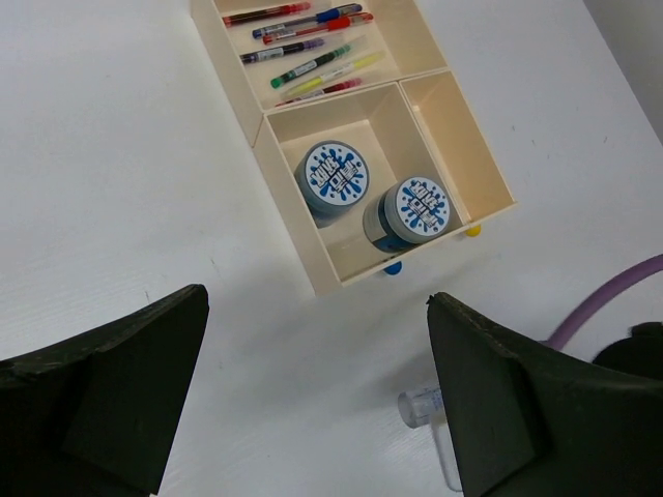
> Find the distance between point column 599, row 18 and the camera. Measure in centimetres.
71.1
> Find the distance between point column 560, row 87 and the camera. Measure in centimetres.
60.6
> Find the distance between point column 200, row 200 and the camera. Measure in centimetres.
39.0
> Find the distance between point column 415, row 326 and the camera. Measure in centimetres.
43.6
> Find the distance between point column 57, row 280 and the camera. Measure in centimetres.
33.6
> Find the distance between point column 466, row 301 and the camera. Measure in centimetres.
46.5
